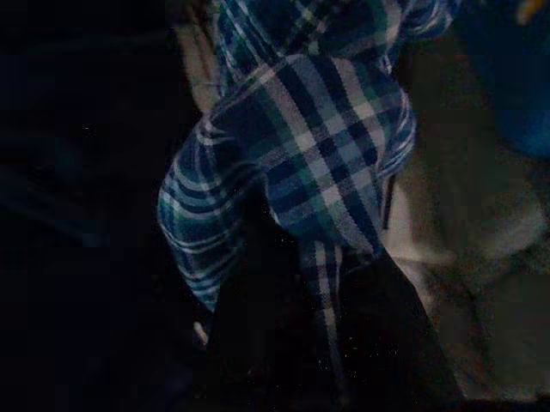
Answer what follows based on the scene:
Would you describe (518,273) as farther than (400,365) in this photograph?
Yes

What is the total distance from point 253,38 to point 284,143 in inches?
1.10

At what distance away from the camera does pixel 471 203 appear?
523 mm

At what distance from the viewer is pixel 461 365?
647mm

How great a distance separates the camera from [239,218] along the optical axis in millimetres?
80

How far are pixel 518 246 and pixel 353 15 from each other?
49.7 centimetres

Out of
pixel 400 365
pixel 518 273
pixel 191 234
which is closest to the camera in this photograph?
pixel 400 365

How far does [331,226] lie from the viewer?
0.203 ft

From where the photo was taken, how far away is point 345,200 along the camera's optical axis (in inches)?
2.38

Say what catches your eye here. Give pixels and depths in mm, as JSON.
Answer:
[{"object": "plaid cloth", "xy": [301, 172], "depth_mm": 61}]

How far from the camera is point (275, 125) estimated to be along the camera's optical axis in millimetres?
61

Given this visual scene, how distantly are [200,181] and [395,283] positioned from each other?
0.141ft

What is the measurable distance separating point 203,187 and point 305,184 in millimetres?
24

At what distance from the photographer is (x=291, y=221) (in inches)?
2.52

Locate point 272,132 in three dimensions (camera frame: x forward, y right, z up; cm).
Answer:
(6.1, 0.0, 1.2)

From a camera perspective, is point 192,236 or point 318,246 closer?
point 318,246

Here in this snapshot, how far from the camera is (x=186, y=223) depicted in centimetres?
8.2

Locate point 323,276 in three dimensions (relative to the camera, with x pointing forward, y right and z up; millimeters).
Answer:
(62, 9, -13)
